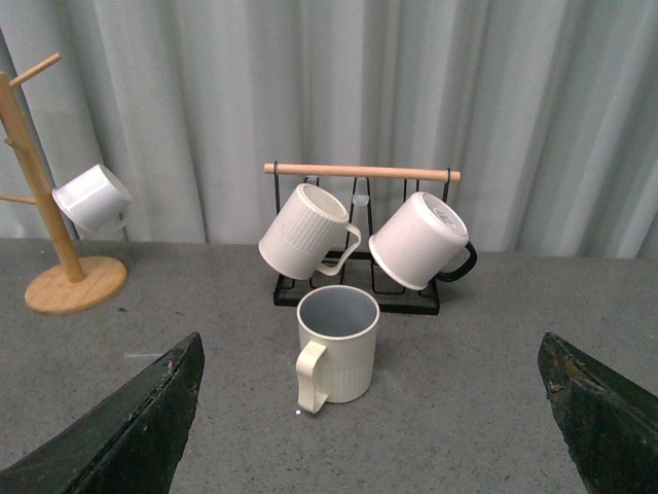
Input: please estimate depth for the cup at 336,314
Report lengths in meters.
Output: Estimated at 0.458 m.
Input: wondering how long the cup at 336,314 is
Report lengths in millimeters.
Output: close to 121 mm
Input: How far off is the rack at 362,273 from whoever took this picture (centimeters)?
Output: Somewhere near 63.3 cm.
